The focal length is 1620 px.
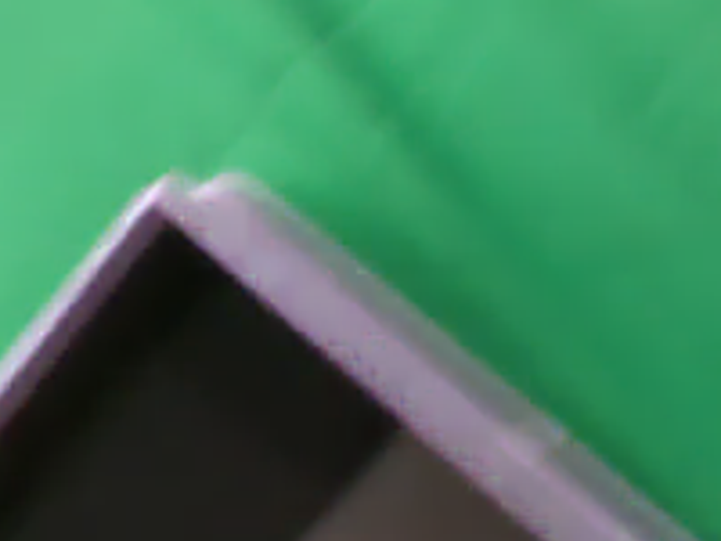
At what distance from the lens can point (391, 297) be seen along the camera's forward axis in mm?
329

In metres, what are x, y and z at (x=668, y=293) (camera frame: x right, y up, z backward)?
(0.063, -0.005, -0.332)

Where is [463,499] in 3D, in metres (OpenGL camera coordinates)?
(0.021, -0.047, -0.330)

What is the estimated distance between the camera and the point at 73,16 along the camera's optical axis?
34.6 cm

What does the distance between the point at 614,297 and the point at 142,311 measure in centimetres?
9.6

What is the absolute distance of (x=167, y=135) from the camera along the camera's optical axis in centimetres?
34.3

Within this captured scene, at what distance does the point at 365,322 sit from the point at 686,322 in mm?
91

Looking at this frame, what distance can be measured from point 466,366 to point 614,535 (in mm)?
57

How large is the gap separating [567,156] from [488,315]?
1.44 inches

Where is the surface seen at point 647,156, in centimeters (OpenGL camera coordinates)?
(5.9, 2.3, -33.5)

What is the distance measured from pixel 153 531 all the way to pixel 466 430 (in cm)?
9.8

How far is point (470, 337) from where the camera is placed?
334mm

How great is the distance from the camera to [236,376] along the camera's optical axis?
334 millimetres

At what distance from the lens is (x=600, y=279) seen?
0.333m

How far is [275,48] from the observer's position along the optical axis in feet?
1.123

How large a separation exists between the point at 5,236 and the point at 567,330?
120mm

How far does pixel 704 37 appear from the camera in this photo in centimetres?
33.6

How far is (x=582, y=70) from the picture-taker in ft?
1.107
